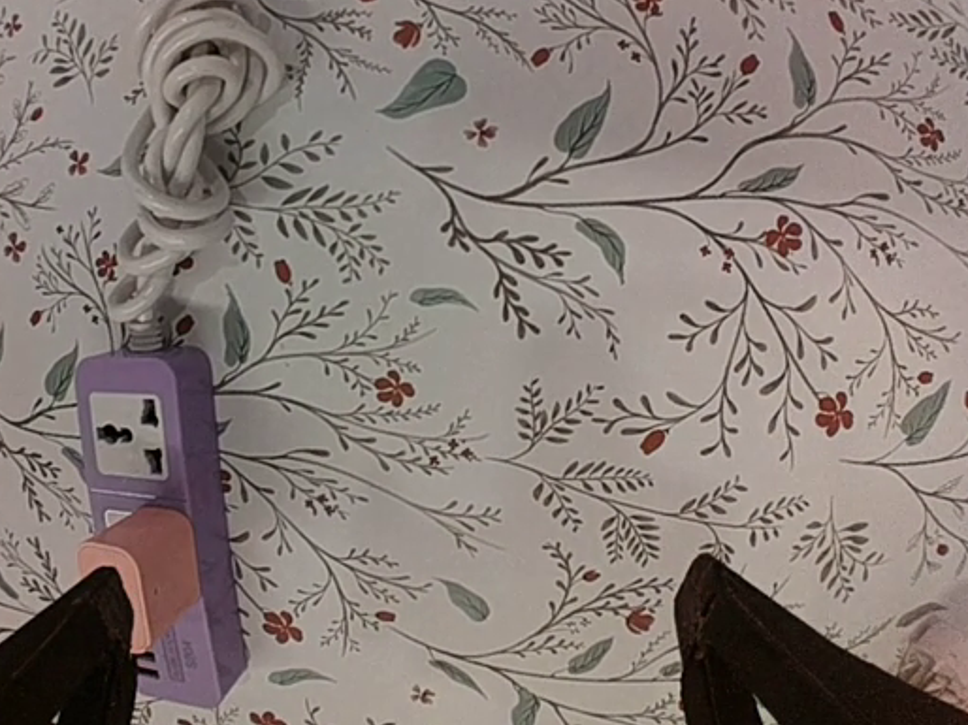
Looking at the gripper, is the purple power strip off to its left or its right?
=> Left
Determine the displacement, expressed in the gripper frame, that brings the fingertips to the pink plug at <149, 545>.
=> Left 8.6 centimeters, then down 7.9 centimeters, then forward 7.8 centimeters
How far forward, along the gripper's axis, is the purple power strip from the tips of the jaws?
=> 11.5 centimeters
